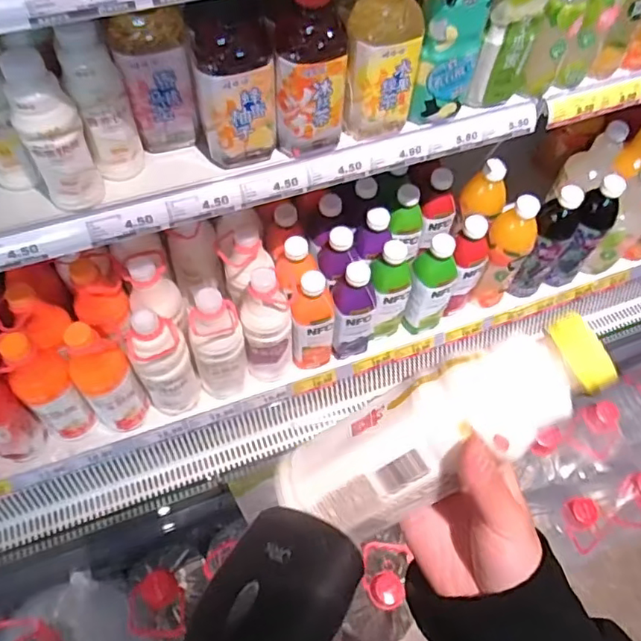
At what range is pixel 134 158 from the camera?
749mm

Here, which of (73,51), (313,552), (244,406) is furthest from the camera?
(244,406)

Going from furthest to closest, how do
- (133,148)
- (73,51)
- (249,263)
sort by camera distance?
(249,263) → (133,148) → (73,51)

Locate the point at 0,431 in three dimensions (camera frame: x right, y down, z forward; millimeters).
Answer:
(-518, 180, 923)

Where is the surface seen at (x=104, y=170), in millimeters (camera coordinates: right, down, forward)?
(-279, -194, 737)

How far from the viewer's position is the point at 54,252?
0.739m

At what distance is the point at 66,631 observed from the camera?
100.0cm

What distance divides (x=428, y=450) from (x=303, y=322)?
2.301 feet

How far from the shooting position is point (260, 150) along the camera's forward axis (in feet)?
2.516

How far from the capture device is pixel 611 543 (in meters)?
1.387

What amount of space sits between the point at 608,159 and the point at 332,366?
0.722 metres

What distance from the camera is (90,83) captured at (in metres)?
0.646

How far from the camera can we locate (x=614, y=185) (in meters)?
1.056

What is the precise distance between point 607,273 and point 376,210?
61.1cm

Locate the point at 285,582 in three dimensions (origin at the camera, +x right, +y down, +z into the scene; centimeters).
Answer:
(-1.5, 11.5, 25.0)

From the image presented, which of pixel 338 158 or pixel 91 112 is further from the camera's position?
pixel 338 158

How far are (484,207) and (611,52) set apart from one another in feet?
1.108

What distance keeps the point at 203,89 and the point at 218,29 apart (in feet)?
0.223

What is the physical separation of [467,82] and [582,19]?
0.173 meters

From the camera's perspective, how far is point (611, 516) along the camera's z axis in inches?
44.87

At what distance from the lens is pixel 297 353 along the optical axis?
1082mm

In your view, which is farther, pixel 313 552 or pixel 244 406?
pixel 244 406

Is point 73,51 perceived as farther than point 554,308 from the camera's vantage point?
No
